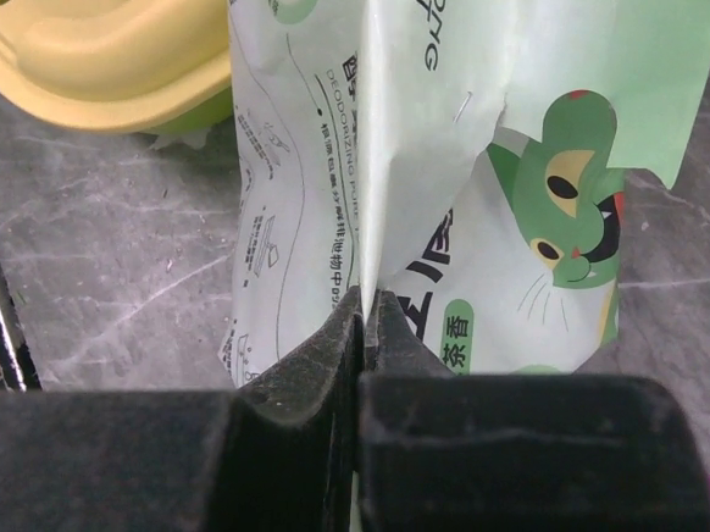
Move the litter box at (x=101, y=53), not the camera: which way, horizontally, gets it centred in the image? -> right
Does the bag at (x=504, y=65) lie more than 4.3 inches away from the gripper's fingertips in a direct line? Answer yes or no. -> no
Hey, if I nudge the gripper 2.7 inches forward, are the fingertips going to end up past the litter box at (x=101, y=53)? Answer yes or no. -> no
